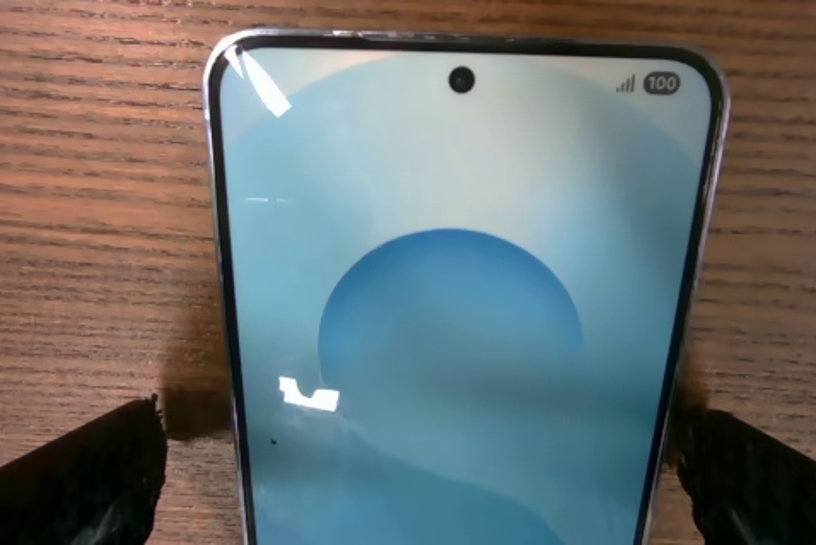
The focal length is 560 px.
> My fingers need to get to the phone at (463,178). Left or right, up or down, forward or back, by how much each? Reply in plain English.
The end effector reaches the phone with its fingertips after moving 0.005 m right, 0.045 m up and 0.005 m forward.
